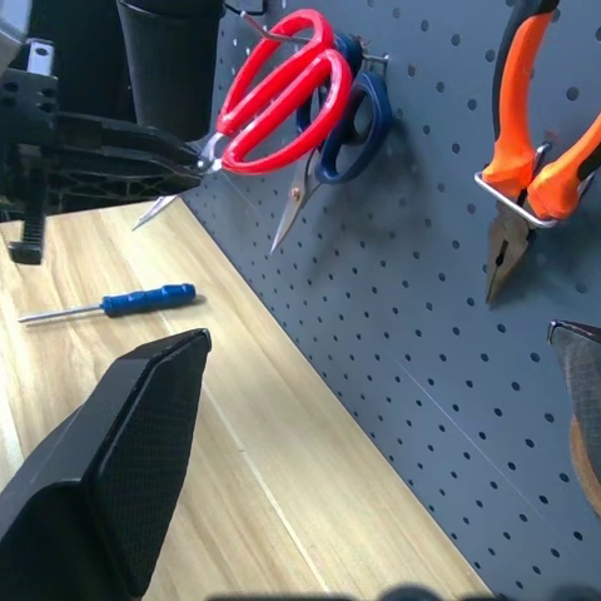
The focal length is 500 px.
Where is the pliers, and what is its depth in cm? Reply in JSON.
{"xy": [551, 190], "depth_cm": 19.8}
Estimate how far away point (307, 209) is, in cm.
39.7
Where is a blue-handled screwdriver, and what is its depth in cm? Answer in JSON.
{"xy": [168, 297], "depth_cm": 48.7}
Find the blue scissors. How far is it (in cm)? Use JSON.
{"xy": [318, 169], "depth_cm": 31.4}
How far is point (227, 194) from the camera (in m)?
0.516
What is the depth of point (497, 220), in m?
0.235
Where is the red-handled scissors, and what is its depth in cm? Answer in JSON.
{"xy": [254, 113], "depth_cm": 26.4}
